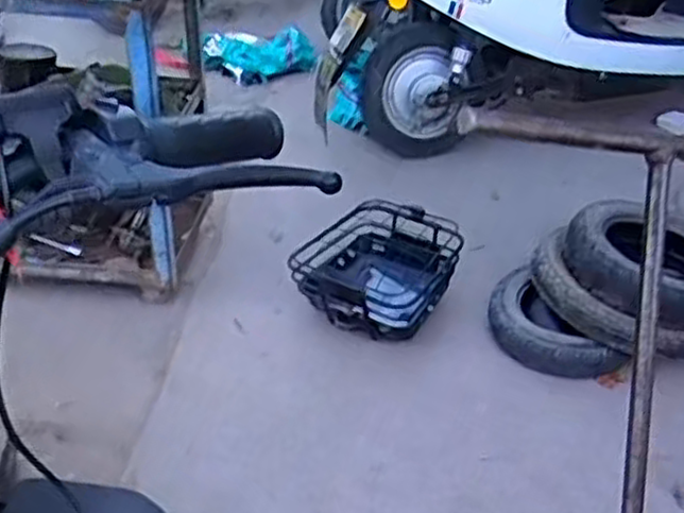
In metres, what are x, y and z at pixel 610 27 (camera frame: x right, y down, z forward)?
(0.715, -0.612, 2.070)

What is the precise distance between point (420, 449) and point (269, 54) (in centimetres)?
150.3

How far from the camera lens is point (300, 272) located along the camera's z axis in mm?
1579

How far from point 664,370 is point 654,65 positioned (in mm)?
1047

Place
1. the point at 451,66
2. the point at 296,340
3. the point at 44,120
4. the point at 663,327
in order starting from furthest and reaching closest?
the point at 451,66, the point at 296,340, the point at 663,327, the point at 44,120

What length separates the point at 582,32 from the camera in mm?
2008

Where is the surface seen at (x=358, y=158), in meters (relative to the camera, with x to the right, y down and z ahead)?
(0.045, -0.260, 2.101)

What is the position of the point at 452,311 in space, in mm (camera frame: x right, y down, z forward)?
(244, 121, 1712)

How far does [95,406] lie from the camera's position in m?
1.48

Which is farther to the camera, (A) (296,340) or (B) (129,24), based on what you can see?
(A) (296,340)

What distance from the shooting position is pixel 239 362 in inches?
62.89

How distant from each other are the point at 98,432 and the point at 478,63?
1.27m

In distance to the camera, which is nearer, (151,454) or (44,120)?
(44,120)

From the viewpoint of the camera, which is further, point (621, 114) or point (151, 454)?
point (621, 114)

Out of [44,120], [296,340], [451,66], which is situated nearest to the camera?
[44,120]

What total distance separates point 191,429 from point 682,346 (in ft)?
3.11

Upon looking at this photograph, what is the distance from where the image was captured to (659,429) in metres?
1.41

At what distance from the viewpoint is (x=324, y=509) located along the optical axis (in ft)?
4.24

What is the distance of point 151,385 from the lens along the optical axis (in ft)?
5.12

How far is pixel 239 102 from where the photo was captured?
234.6cm

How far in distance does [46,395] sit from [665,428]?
1135mm

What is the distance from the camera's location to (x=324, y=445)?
1405mm

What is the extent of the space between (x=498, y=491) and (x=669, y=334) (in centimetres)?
46.1
